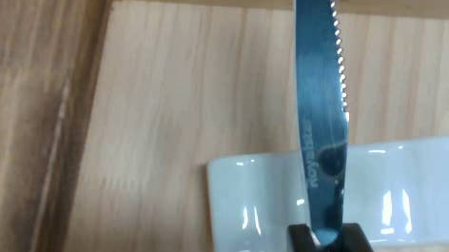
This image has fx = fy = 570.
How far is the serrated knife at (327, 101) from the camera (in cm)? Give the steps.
True size ≈ 1.4 cm
Edge pixels: (297, 103), (345, 100)
Apparent size = √((345 − 297)² + (103 − 100)²) = 48 px
Depth = focal length × true size / apparent size = 570 × 1.4 / 48 = 16.6 cm
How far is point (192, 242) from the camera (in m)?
0.245
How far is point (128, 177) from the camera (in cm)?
25.4
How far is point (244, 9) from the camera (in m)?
0.262
